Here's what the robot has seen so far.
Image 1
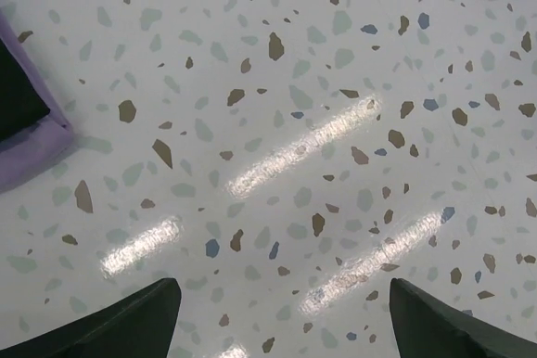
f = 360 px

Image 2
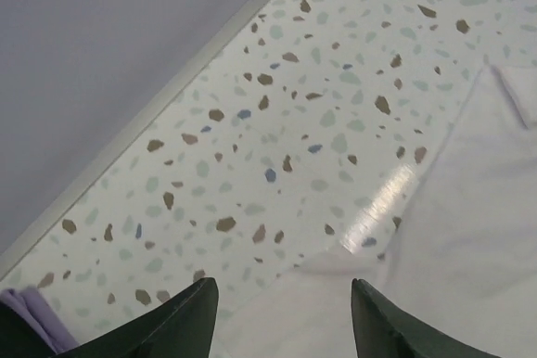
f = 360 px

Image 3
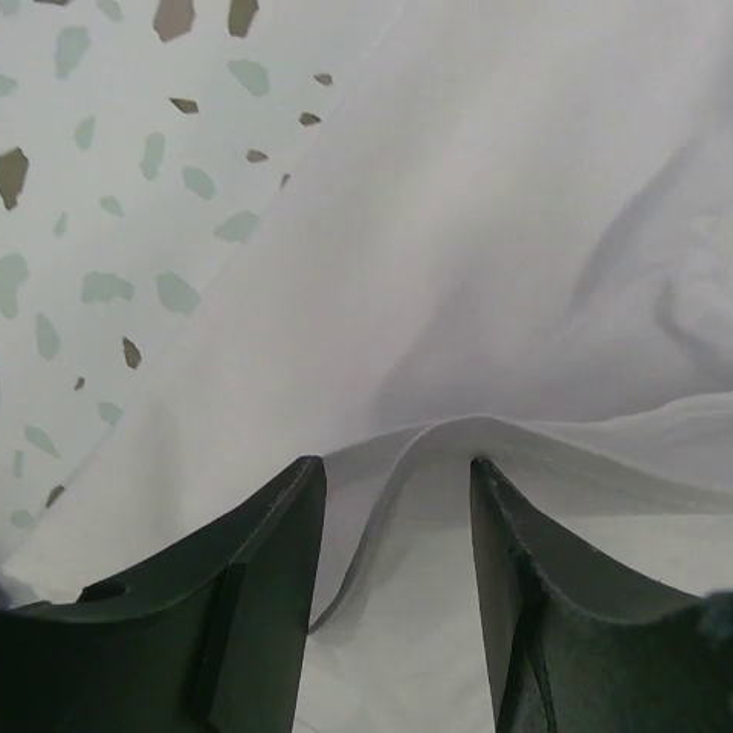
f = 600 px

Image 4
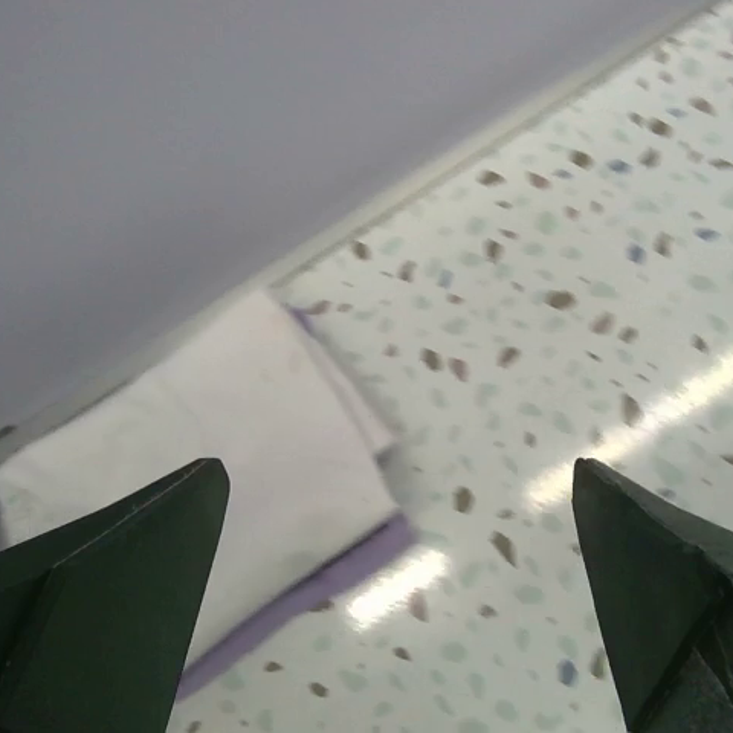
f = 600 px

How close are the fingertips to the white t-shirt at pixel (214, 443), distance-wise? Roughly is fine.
That's about 318 millimetres.
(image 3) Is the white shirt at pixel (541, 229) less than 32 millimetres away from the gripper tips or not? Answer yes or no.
No
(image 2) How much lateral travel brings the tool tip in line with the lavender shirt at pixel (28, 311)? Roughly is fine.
268 millimetres left or so.
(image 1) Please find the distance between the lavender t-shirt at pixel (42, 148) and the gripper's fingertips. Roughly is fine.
244 millimetres away.
